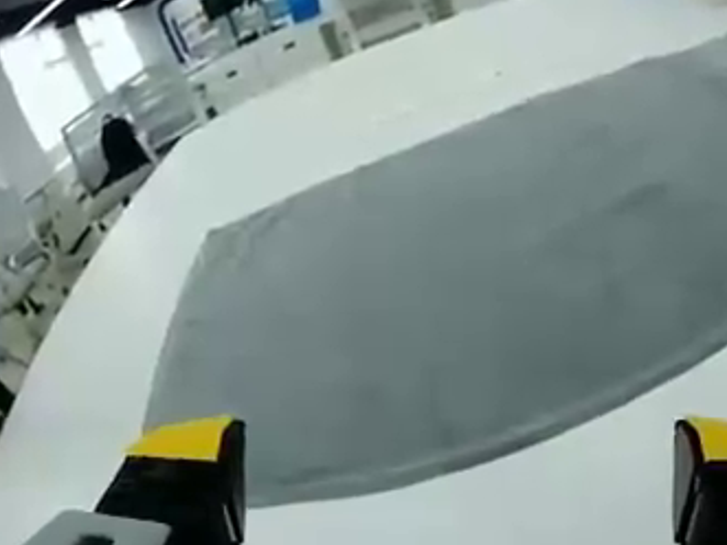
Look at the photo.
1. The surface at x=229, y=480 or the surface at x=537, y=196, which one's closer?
the surface at x=229, y=480
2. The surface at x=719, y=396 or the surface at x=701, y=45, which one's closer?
the surface at x=719, y=396
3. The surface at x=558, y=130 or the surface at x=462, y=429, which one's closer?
the surface at x=462, y=429
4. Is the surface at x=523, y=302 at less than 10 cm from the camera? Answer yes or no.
no
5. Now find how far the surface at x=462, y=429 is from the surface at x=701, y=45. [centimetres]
53.6 cm
